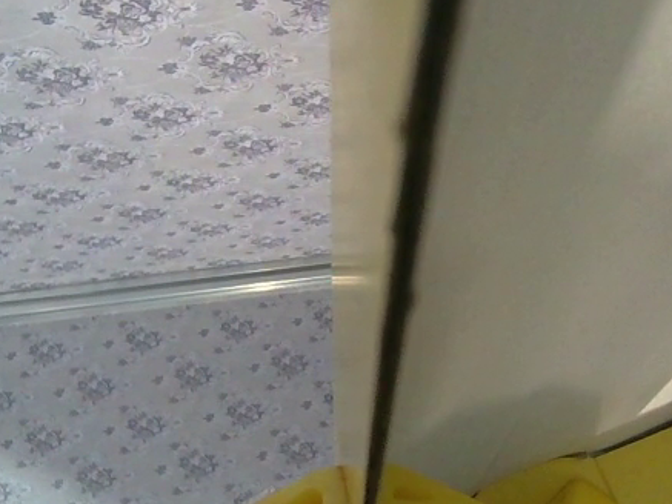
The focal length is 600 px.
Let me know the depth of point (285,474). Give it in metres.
0.767 m
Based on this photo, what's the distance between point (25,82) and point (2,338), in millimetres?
502 mm
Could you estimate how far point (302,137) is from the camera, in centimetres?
56.0 cm
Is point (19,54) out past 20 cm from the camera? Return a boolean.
true
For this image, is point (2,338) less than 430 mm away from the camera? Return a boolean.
false
